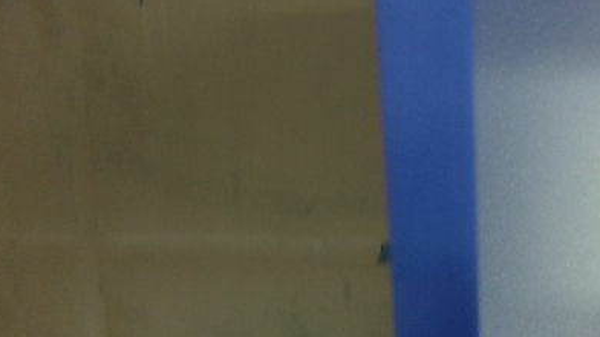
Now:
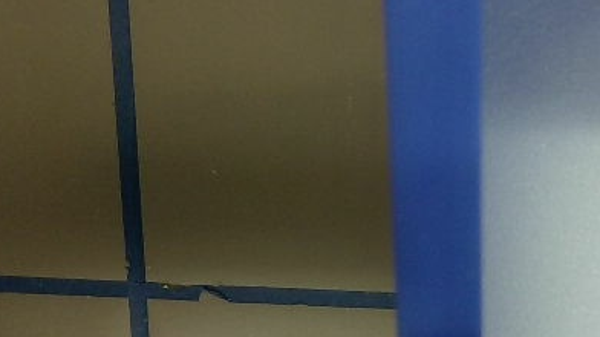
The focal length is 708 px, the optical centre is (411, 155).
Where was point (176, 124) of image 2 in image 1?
out of view
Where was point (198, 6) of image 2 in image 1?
out of view
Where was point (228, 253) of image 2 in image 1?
out of view
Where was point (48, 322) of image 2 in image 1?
out of view
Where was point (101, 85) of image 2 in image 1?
out of view
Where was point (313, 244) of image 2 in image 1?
out of view
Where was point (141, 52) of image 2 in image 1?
out of view
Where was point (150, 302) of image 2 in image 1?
out of view
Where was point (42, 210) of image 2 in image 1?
out of view
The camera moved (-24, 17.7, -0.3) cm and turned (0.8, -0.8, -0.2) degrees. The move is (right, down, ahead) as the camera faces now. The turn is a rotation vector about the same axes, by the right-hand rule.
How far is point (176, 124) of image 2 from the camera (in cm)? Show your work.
In image 1: out of view, so can't triangulate
Estimated depth ~ 36.8 cm
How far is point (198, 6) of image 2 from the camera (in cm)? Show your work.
In image 1: out of view, so can't triangulate
Estimated depth ~ 35.4 cm
